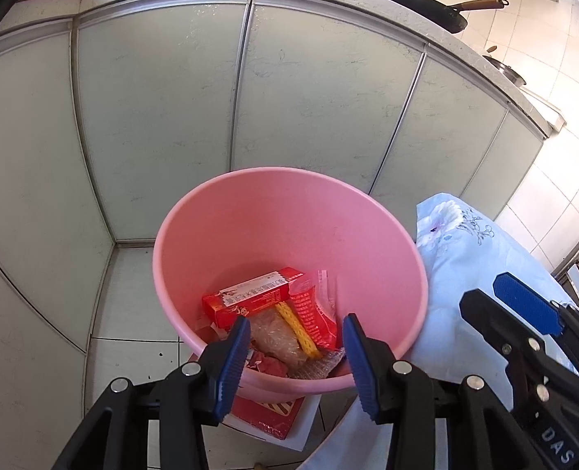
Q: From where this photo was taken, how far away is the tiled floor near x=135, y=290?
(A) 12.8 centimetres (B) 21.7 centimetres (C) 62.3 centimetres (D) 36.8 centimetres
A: C
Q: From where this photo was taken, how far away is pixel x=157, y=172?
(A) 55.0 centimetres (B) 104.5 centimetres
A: A
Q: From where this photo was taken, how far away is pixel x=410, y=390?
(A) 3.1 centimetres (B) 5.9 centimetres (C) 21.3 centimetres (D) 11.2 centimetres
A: B
